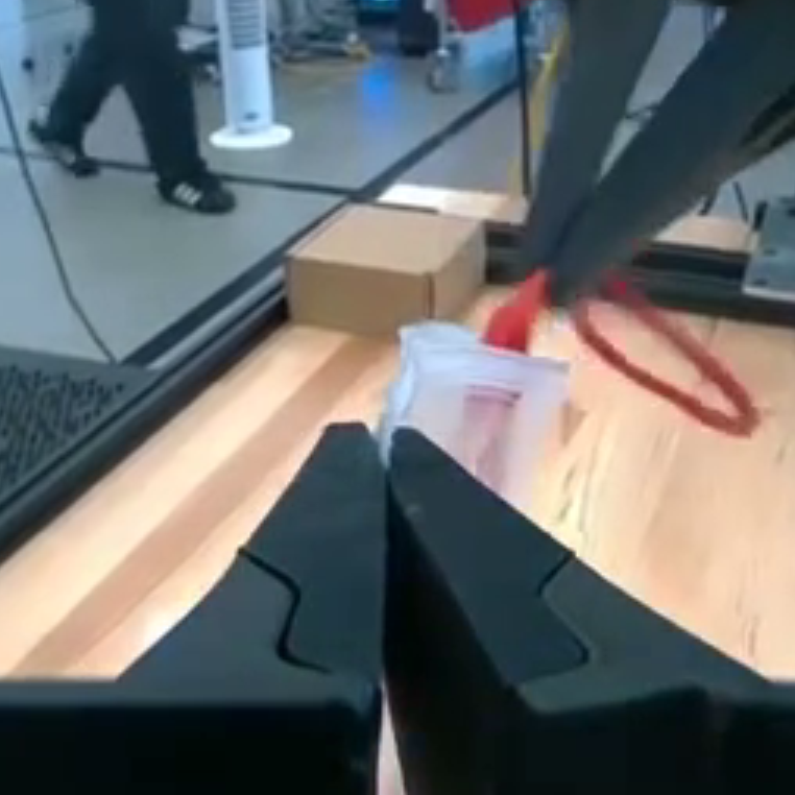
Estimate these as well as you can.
The breadth of the cardboard box @ (389, 264) is about 13.7 centimeters.
By my estimate, the cardboard box @ (389, 264) is 66.2 centimeters from the camera.
